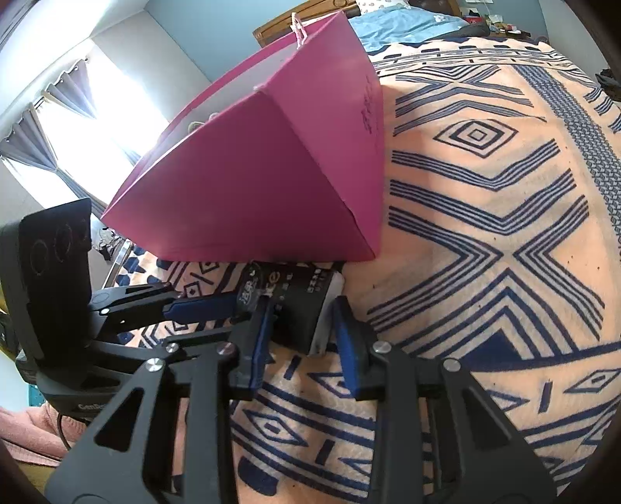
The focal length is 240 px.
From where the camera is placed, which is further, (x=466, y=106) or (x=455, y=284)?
(x=466, y=106)

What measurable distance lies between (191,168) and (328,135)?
0.06m

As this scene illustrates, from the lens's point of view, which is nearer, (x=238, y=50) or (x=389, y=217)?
(x=389, y=217)

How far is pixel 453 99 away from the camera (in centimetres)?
16.0

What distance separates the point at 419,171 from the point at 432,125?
56mm

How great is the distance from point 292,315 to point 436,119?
0.19 meters

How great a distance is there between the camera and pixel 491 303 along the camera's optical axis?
8.3 cm

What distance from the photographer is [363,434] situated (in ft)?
0.27

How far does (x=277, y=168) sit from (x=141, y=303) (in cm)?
13.5

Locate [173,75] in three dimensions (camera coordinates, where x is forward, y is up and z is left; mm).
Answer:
(1901, 1891, 1432)

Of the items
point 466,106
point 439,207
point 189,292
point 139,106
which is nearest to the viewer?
point 439,207

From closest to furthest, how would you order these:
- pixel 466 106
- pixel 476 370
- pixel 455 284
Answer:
1. pixel 476 370
2. pixel 455 284
3. pixel 466 106

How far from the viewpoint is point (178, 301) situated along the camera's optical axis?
0.14 metres

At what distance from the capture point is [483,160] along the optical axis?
11.8cm

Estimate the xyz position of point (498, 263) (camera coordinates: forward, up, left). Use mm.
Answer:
(89, -10, -99)

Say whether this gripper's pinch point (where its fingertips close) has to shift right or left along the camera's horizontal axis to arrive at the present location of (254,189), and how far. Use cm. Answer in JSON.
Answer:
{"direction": "left", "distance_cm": 2.1}

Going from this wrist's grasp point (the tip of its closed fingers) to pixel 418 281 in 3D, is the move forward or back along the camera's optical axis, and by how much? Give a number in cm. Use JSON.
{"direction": "back", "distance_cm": 1.8}

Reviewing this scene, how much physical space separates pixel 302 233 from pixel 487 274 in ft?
0.32

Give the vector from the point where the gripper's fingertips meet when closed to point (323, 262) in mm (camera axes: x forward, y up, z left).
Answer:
(19, 24, -13)

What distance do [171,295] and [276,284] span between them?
3.25 inches

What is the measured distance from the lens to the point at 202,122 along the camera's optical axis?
343 mm

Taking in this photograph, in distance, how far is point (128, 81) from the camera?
1.51 meters

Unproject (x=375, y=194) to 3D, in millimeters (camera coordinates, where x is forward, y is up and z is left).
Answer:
(135, 29, -45)

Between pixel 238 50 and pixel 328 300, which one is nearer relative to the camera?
pixel 328 300

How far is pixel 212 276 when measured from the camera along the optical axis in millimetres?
206

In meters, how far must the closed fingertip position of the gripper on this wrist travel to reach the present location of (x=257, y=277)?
0.03

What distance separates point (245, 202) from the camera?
0.11 metres
